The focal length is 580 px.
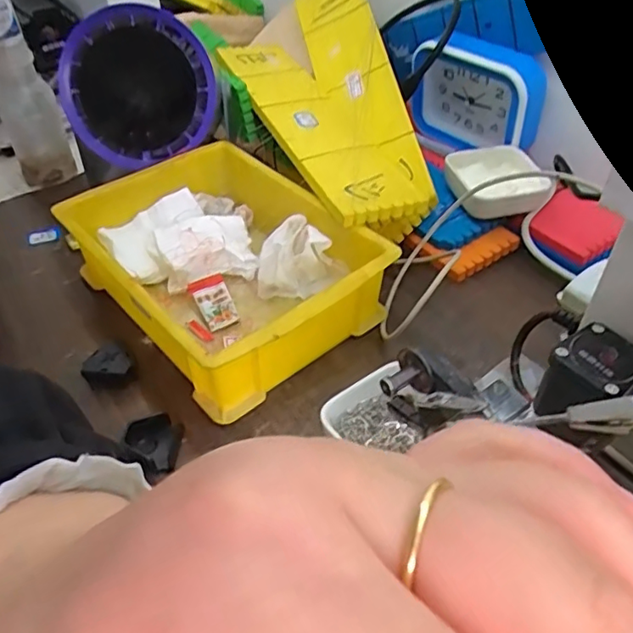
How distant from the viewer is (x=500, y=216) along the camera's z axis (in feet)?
1.802

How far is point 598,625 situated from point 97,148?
1.989 ft

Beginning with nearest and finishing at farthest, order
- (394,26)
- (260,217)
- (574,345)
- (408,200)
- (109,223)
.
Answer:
(574,345), (408,200), (109,223), (260,217), (394,26)

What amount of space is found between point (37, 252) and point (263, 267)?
0.245m

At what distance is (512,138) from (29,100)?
0.501 m

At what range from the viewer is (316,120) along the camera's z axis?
57.4 centimetres

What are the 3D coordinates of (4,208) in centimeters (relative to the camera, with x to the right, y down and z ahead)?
(-34.5, -12.0, 63.9)

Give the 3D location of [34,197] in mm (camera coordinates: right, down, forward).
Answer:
(-322, -136, 658)

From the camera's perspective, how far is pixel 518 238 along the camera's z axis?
1.792ft

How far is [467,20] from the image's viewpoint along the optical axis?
58.9cm

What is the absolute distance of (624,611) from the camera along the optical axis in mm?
70

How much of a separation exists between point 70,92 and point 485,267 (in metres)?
0.441

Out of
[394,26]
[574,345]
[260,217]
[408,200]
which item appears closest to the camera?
[574,345]

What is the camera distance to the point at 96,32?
0.546 m

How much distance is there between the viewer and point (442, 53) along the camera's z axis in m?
0.589

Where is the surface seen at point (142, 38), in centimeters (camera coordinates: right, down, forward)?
(-17.7, -28.3, 58.8)

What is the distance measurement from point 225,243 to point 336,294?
0.448 ft

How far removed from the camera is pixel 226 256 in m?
0.506

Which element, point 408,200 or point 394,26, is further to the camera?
point 394,26

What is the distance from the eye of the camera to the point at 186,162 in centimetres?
55.9

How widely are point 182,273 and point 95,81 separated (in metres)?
0.259

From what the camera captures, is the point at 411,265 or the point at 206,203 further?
the point at 206,203
